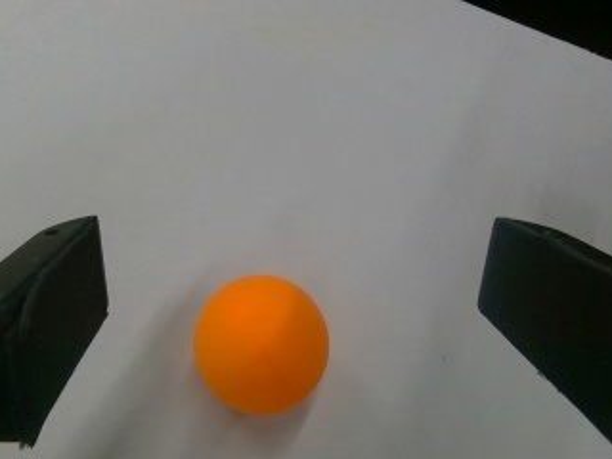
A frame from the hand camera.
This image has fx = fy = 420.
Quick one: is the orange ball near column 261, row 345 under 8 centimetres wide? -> Yes.
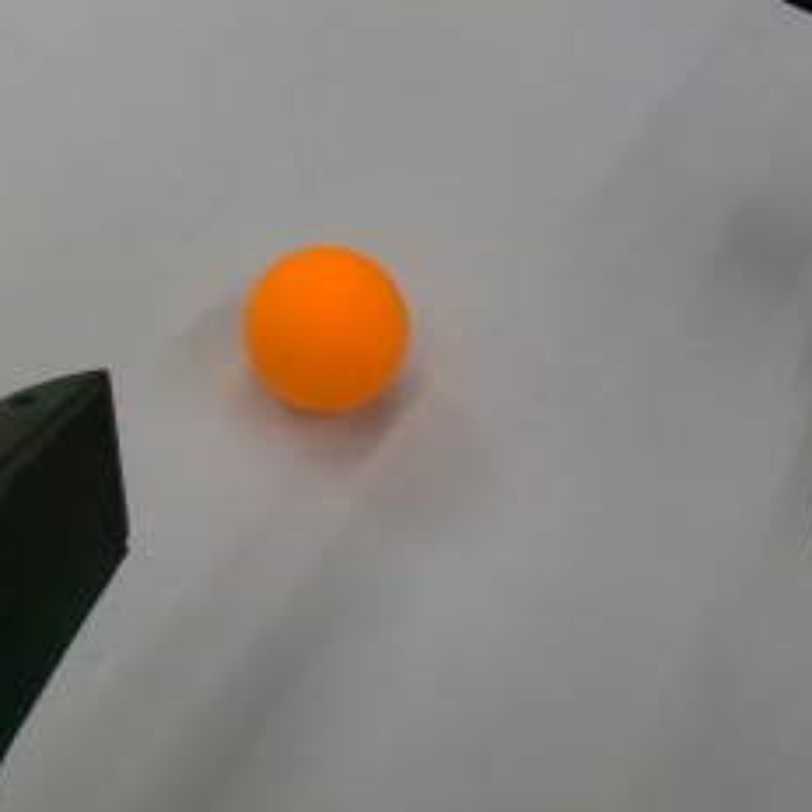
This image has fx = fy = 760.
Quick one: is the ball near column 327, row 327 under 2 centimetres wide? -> No.
